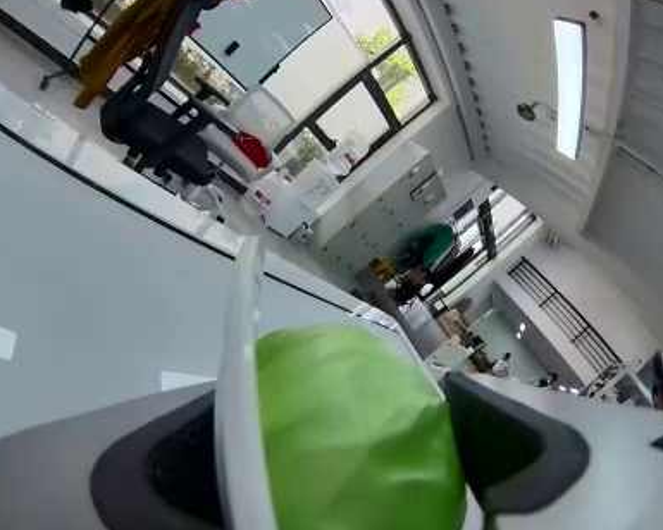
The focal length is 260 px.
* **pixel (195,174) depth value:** 1.1 m
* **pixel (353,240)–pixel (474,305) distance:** 4.1 m
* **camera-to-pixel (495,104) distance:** 2.4 m
